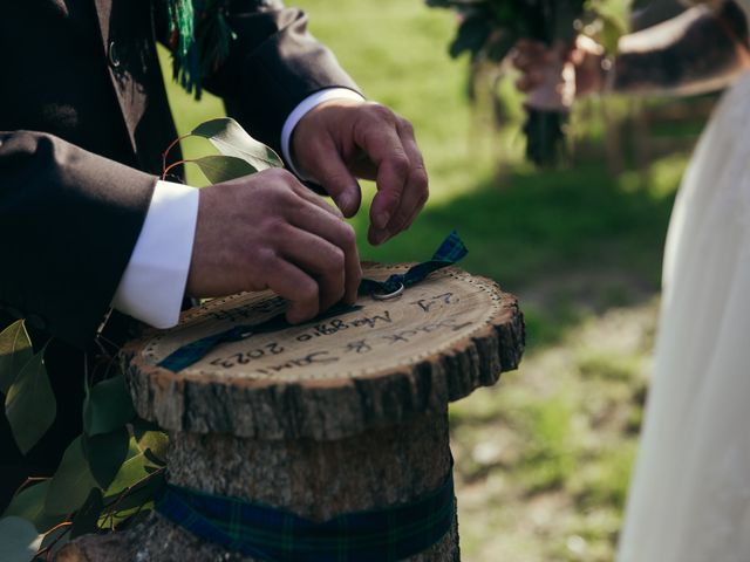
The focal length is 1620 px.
Operator: The wooden log slice: how long?
Robot: Along its longest axis, the wooden log slice measures 224 mm.
Operator: Give me the direct distance from the white shirt cuff at pixel <161, 258> to the blue and green plaid ribbon at pixel <280, 322>.
Robot: The real-world distance between the white shirt cuff at pixel <161, 258> and the blue and green plaid ribbon at pixel <280, 322> is approximately 94 mm.
